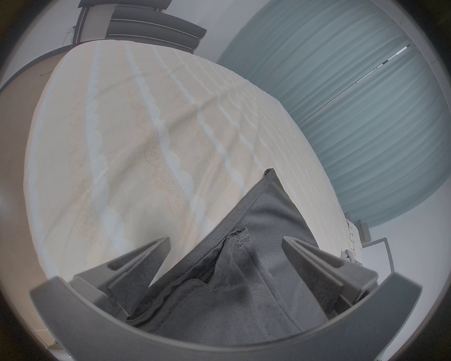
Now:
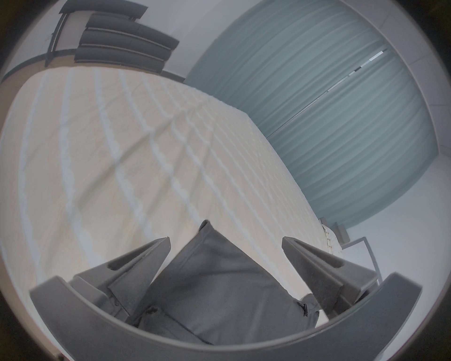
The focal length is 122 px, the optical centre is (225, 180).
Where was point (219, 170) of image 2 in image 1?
[268, 139]
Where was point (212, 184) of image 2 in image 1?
[266, 147]
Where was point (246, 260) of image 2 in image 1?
[297, 213]
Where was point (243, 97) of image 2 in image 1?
[274, 85]
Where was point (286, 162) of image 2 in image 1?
[315, 151]
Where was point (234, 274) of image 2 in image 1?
[290, 222]
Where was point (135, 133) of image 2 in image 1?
[203, 95]
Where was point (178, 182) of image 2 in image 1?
[243, 138]
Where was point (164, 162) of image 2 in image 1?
[230, 121]
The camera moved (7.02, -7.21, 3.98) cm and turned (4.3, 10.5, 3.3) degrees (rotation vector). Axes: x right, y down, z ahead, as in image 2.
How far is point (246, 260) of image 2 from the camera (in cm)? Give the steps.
Match in image 1: (297, 213)
Lens distortion: too large to triangulate
Depth ~ 20.1 cm
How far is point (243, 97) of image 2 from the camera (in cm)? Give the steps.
Match in image 1: (274, 85)
Lens distortion: too large to triangulate
Depth ~ 136.3 cm
